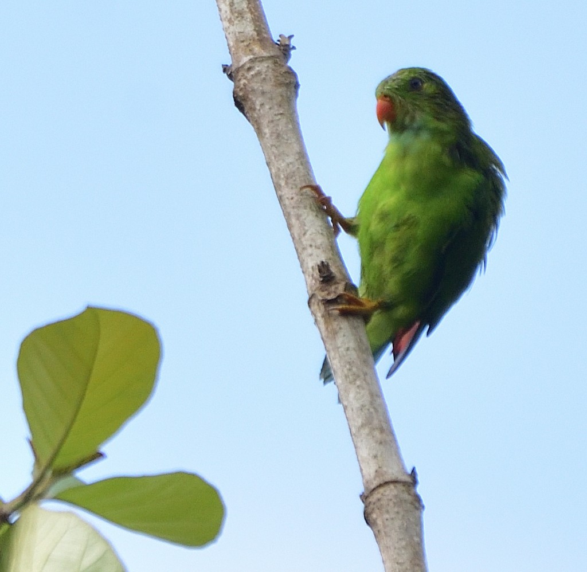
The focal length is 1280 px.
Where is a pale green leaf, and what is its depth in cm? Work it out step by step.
Position in the image: (155, 505)
Edge pixels: (56, 494), (223, 516)
Span in pixels = sqrt((223 - 56)**2 + (516 - 494)**2) = 168 px
True span ~ 6.7 cm
Depth = focal length * true span / span in pixels = 1280 * 6.7 / 168 = 51.0 cm
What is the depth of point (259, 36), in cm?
69.6
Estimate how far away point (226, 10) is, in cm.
69.9
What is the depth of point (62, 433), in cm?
51.0
